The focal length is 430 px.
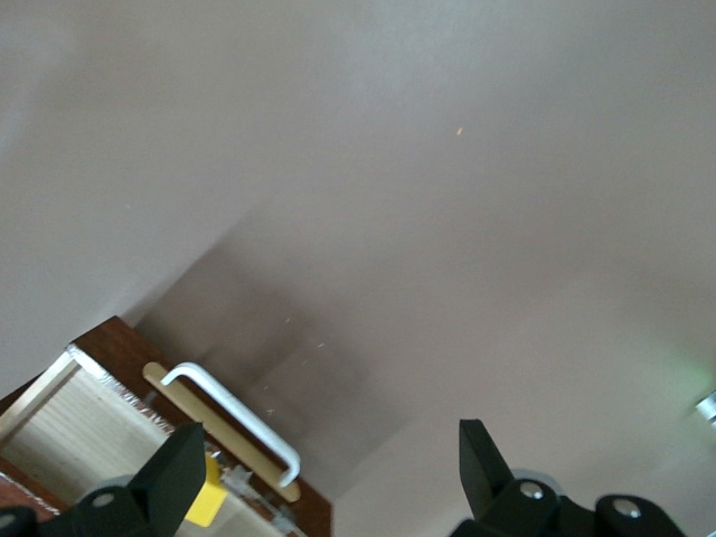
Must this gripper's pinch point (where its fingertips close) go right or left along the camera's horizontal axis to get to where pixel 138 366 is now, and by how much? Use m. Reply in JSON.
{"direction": "left", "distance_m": 0.201}

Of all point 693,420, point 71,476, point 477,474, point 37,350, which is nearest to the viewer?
point 477,474

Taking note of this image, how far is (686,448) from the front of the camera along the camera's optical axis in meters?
0.613

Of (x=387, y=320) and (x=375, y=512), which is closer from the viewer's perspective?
(x=387, y=320)

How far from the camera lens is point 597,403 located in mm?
592

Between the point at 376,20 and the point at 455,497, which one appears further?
the point at 455,497

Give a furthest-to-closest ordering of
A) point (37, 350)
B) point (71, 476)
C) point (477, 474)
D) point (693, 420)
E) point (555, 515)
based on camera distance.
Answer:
1. point (693, 420)
2. point (37, 350)
3. point (71, 476)
4. point (477, 474)
5. point (555, 515)

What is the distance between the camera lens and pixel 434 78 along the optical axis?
19.15 inches

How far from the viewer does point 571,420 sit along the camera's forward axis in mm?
598

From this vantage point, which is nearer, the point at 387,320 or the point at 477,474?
the point at 477,474

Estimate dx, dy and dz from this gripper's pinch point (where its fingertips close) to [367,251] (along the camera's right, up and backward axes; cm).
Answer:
(1.9, 8.3, -37.1)

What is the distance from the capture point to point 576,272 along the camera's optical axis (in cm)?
54.4

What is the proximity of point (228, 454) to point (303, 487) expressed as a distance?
4.22 inches

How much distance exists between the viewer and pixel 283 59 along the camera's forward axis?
0.480m

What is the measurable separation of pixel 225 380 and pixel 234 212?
22.6 centimetres

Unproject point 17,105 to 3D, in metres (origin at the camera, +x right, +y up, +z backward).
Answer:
(-0.391, 0.187, -0.488)

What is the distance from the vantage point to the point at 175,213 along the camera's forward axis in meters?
0.520

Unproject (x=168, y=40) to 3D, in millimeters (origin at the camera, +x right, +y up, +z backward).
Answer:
(-212, 253, -473)

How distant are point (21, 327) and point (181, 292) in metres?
0.217

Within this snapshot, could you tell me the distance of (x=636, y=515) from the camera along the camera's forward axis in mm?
92

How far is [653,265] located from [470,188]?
0.258m

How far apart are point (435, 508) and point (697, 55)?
2.188 feet

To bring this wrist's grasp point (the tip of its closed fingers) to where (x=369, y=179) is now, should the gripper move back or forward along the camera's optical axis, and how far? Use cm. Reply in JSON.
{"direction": "forward", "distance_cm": 35.0}

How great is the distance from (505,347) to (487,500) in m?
0.480

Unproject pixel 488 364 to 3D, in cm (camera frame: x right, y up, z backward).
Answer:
(16.9, -12.5, -57.4)

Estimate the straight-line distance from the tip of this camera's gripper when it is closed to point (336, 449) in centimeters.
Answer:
48.1

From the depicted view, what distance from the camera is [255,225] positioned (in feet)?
1.723
